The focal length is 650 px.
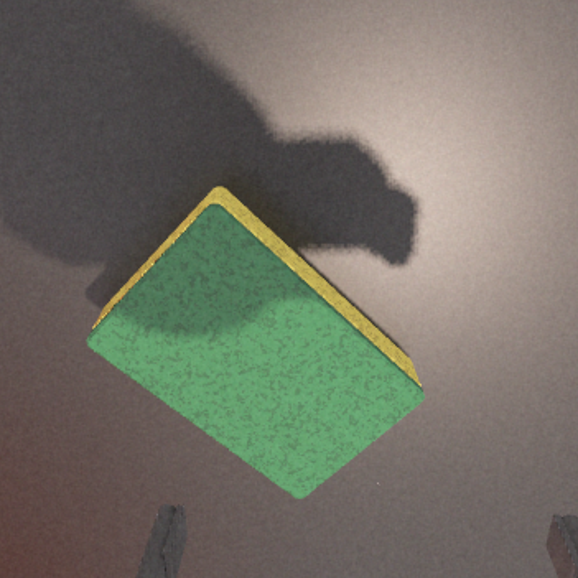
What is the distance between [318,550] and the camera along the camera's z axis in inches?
11.43

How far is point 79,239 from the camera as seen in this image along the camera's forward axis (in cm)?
23.1

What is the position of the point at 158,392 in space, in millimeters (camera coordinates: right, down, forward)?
(-45, 36, 224)

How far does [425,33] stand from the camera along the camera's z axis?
0.207 metres

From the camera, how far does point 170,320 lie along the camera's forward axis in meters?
0.213

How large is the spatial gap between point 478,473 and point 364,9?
0.189m

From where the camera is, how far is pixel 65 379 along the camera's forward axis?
0.252 m

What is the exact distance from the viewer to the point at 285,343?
8.56 inches

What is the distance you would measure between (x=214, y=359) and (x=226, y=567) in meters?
0.129

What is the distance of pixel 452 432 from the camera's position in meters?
0.266

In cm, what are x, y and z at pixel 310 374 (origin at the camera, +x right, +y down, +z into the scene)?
(0.7, 3.0, 22.2)

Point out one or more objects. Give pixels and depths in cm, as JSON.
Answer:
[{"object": "sponge", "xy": [256, 348], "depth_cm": 21.8}]

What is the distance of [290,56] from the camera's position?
20.9 centimetres
